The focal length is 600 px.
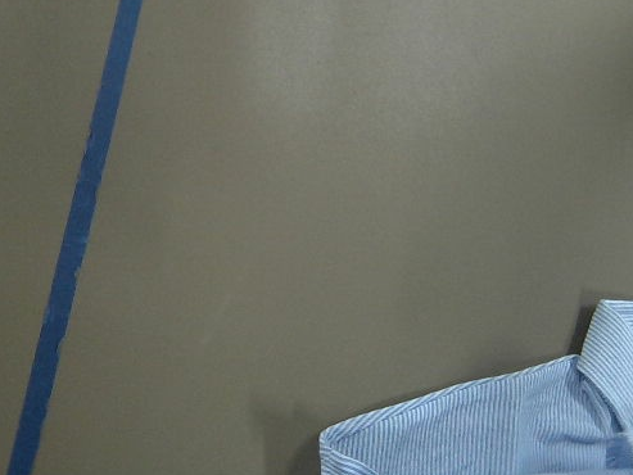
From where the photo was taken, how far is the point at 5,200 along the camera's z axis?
0.255 metres

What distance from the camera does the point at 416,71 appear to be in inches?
13.14

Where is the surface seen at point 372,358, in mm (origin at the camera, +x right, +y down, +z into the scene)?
(29, 61, 302)

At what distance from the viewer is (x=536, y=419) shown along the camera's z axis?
0.324 meters

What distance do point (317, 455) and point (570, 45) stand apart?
11.31 inches

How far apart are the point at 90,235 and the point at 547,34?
0.956ft

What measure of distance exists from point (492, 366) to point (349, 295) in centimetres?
9.1

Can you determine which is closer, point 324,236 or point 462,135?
point 324,236

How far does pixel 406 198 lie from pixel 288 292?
83 millimetres

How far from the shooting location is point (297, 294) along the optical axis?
29.3cm

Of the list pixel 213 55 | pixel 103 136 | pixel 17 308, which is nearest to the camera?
pixel 17 308

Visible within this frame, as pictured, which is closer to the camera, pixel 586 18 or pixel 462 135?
pixel 462 135

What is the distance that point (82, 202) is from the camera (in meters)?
0.266

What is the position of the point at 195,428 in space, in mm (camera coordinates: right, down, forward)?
(-55, 87, 269)

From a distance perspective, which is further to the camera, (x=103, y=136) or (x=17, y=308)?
(x=103, y=136)

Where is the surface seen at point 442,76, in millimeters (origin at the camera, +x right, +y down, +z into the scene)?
(71, -91, 339)

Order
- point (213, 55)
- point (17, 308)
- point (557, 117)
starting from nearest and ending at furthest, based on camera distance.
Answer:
point (17, 308) < point (213, 55) < point (557, 117)

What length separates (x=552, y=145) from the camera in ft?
1.176

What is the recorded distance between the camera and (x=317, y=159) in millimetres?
306

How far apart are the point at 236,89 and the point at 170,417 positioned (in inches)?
6.30

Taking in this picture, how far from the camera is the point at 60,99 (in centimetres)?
26.8

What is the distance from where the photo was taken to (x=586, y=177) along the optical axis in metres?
0.363

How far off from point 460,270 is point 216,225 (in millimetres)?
135
